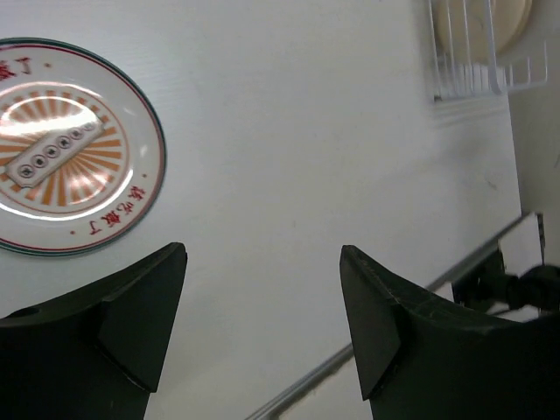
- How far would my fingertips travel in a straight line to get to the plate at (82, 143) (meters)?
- around 0.243m
